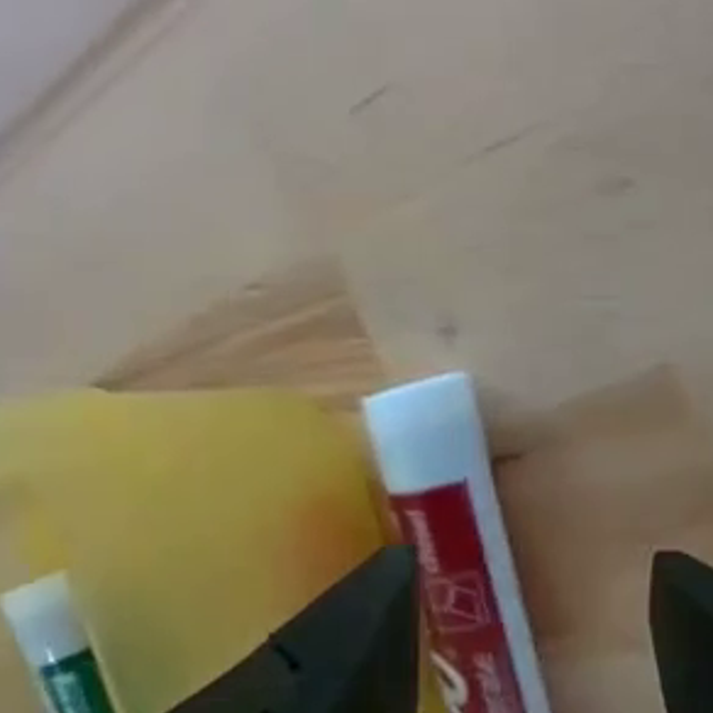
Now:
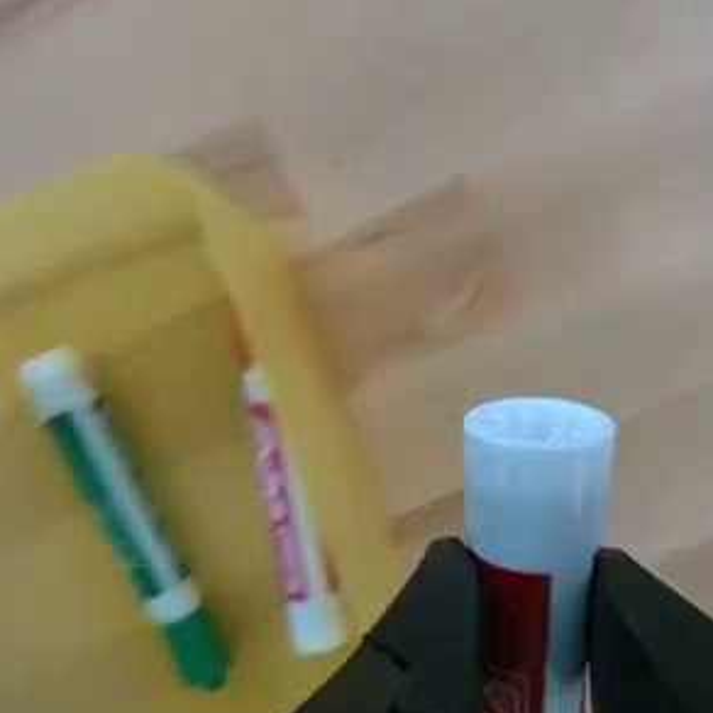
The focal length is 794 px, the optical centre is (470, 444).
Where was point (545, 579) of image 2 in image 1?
moved
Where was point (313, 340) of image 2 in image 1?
hidden
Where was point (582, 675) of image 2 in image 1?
on the gripper
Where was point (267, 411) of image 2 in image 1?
out of view
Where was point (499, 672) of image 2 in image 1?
on the gripper
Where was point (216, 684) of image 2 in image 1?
out of view
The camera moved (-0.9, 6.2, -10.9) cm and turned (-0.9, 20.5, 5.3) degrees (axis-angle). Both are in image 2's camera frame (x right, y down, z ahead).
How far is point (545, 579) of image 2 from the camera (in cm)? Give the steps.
Same point in image 1: it moved, so can't triangulate
Depth by eye ~ 9.1 cm
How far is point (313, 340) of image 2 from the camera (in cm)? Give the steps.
Same point in image 1: hidden, so can't triangulate
Depth by eye ~ 25.1 cm
